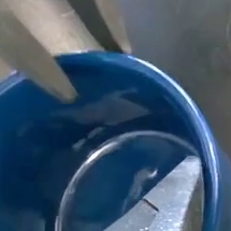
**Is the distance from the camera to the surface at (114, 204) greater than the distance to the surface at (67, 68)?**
Yep.

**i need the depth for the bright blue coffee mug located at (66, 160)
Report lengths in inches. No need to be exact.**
Roughly 7 in.

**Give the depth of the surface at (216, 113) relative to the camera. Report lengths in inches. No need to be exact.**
The depth is 7 in.

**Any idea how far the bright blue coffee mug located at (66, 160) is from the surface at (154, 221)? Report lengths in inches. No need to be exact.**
4 in or so.

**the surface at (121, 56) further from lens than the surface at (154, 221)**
Yep.

